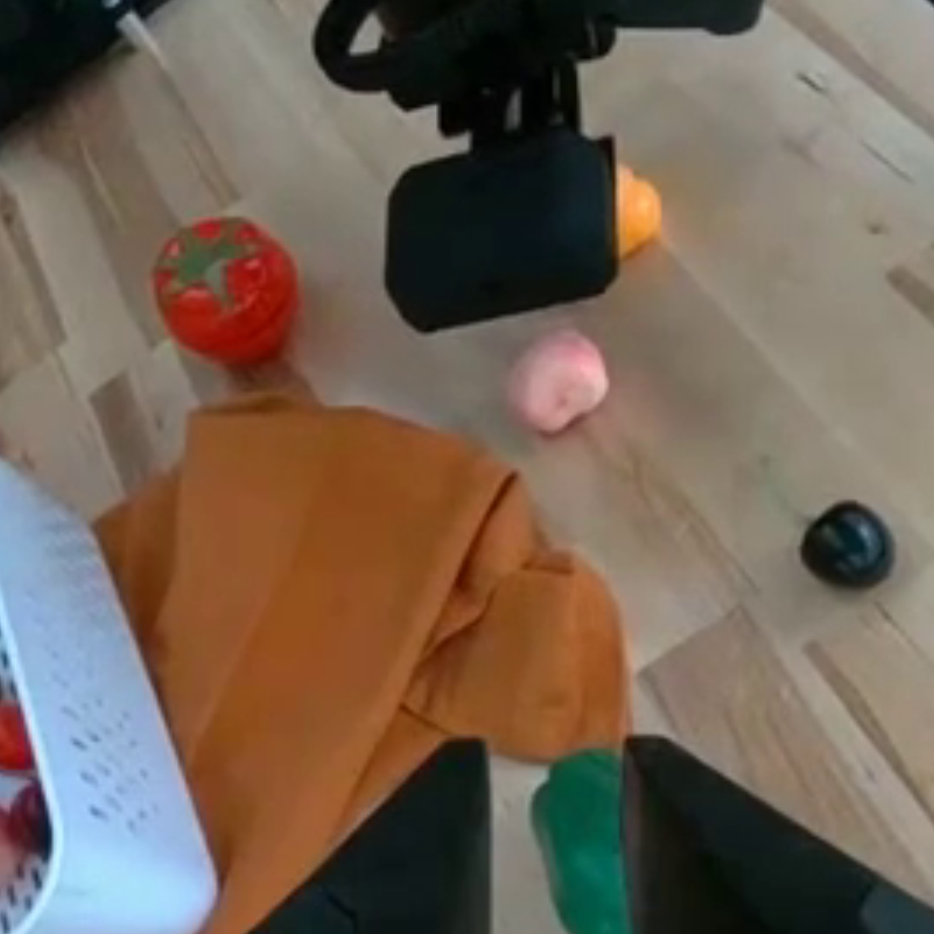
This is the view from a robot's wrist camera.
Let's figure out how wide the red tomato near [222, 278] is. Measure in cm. 5.4 centimeters
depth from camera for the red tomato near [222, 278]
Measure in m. 0.419 meters
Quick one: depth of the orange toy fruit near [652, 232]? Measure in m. 0.401 meters
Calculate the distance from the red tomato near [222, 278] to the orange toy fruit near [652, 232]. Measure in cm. 15.8 centimeters
